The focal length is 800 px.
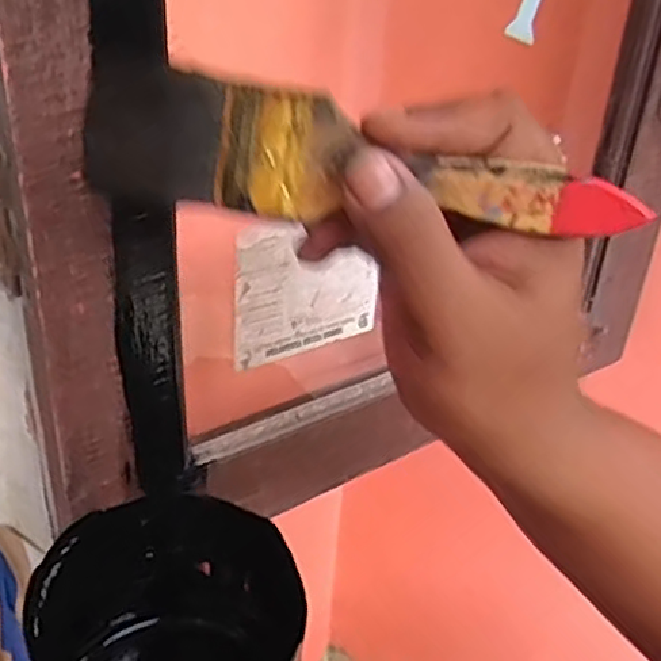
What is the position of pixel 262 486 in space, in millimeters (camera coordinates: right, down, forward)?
(-40, 91, 465)

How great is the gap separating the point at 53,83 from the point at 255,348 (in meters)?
0.183

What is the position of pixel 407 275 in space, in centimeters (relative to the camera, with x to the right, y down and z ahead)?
(2.3, -1.7, 24.4)

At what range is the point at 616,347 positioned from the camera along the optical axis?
63.1 cm

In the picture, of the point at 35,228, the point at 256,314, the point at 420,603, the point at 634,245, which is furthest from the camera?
the point at 420,603

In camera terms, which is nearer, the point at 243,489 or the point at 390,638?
the point at 243,489

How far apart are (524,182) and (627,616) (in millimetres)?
185

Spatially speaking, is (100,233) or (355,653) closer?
(100,233)

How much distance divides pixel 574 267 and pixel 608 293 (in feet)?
1.158

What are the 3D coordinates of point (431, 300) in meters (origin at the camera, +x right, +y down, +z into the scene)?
(0.030, -0.009, 0.243)

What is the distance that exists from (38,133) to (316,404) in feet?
0.771

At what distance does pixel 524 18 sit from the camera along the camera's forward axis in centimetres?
43.6

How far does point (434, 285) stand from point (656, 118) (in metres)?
0.360

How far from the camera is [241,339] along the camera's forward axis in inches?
16.50

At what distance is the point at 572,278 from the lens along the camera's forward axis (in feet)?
0.859

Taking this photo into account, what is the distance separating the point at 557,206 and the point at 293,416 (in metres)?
0.251

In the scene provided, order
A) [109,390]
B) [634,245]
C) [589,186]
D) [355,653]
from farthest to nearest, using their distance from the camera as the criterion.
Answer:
1. [355,653]
2. [634,245]
3. [109,390]
4. [589,186]

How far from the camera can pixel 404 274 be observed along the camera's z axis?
0.244 metres

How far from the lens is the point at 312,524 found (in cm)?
104.5

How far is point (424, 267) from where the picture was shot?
24.0cm

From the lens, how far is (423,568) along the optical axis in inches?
33.93

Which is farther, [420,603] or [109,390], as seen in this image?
[420,603]

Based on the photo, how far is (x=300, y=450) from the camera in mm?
467
